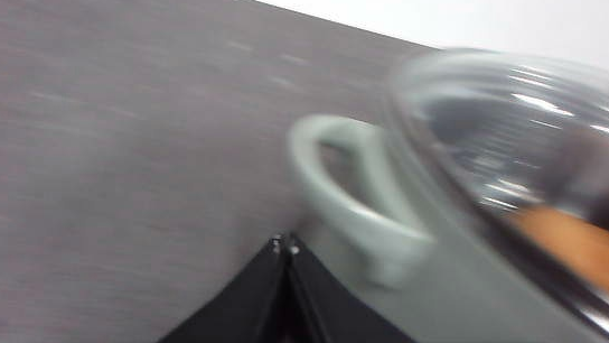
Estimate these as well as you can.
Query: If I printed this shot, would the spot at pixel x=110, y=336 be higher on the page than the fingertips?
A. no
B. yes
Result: A
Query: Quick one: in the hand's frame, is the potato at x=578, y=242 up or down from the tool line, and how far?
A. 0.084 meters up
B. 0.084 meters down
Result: B
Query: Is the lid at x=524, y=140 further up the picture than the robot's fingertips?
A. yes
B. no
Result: A
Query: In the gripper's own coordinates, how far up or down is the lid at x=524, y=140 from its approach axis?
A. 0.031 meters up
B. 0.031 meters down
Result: B
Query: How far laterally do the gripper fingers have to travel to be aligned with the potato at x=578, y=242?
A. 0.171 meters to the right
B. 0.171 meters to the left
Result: A
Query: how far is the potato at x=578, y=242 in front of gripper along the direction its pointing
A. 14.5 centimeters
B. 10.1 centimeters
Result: A
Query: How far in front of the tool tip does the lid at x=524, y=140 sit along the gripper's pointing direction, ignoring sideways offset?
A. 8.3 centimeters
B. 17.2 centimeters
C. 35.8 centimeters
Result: B
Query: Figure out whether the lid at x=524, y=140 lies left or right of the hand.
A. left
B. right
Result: B
